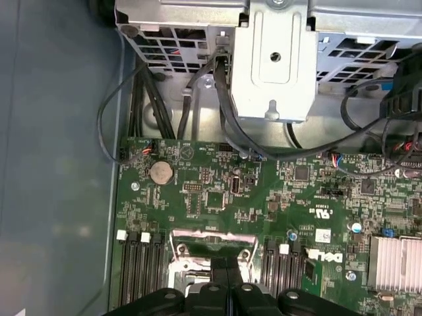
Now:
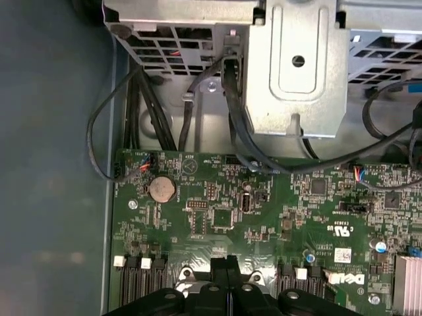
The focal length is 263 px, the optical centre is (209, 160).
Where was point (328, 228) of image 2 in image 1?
[310, 210]
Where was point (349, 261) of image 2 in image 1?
[328, 241]
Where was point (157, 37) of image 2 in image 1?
[159, 37]
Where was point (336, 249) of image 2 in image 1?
[317, 229]
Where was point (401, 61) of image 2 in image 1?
[370, 61]
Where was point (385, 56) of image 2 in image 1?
[355, 56]
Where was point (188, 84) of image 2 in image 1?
[187, 81]
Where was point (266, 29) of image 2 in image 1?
[249, 31]
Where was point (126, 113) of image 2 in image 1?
[132, 106]
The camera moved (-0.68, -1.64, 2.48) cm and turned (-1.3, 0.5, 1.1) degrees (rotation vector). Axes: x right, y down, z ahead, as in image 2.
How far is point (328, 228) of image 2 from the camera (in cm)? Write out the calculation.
Match in image 1: (310, 210)
Lens distortion: small
Without the rotation = (310, 210) rotated by (1.3, -0.5, -1.1) degrees = (308, 202)
Disparity in y = 202 - 228 = -26 px
Pixels from centre = 202 - 160 = 42 px
Depth = (focal length × move down - pixels from centre × move ahead) / disparity = (263 × (-1.64) - 42 × 2.48) / (-26) = (-431.32 - 104.16) / (-26) = -535.48 / (-26) = 20.6 cm
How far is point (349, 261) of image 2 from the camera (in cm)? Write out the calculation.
Match in image 1: (328, 241)
Lens distortion: small
Without the rotation = (328, 241) rotated by (1.3, -0.5, -1.1) degrees = (326, 232)
Disparity in y = 232 - 261 = -29 px
Pixels from centre = 232 - 160 = 72 px
Depth = (focal length × move down - pixels from centre × move ahead) / disparity = (263 × (-1.64) - 72 × 2.48) / (-29) = (-431.32 - 178.56) / (-29) = -609.88 / (-29) = 21.0 cm
